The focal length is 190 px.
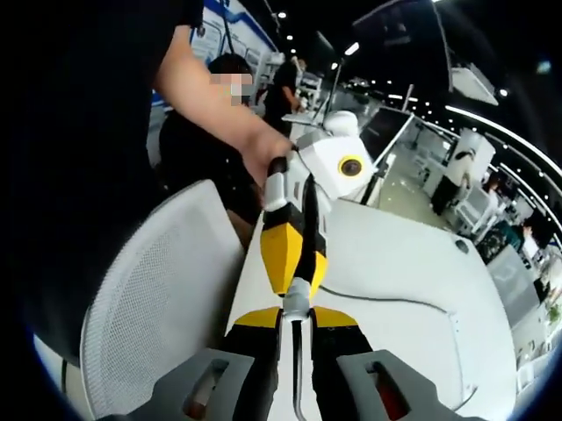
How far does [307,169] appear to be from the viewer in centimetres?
19.3

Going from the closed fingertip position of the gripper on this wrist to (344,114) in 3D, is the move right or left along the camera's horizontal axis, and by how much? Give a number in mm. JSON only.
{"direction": "right", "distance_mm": 55}

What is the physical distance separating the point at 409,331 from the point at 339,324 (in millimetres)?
387

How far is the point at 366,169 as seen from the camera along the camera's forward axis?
0.181 meters

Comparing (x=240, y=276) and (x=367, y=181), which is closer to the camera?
(x=367, y=181)

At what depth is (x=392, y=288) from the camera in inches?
15.31

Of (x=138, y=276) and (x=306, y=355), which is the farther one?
(x=306, y=355)

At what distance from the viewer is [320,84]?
3359mm

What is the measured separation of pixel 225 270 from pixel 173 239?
0.137 metres

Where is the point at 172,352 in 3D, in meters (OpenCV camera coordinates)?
(-0.177, 0.204, 0.183)

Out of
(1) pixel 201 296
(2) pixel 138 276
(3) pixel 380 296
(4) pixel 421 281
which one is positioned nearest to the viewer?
(2) pixel 138 276

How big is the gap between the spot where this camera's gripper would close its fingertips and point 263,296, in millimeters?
219

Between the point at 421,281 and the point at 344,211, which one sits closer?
the point at 421,281

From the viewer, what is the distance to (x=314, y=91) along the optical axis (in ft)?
10.968

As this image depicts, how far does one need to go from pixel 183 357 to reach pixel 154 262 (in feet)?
0.516

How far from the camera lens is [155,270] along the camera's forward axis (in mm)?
208

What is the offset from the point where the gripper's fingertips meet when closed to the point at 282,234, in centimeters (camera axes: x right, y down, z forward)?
(-0.9, -5.0, 0.3)

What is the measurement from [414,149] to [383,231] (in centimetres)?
481.8

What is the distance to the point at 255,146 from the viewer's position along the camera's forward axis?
0.719ft

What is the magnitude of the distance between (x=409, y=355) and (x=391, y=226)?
17.94 inches

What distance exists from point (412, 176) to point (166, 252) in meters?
4.885

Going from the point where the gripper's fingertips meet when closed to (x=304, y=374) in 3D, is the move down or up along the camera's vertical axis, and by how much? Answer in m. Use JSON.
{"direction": "down", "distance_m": 0.189}

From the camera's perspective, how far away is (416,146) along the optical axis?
3824 mm

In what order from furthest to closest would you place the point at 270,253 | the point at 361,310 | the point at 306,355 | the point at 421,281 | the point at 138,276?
1. the point at 421,281
2. the point at 361,310
3. the point at 306,355
4. the point at 138,276
5. the point at 270,253

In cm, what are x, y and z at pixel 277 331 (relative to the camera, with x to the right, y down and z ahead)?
(-0.6, 5.4, 7.6)

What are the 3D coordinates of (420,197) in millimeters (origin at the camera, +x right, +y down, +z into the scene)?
(2561, -390, 2970)

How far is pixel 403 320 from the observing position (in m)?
0.318
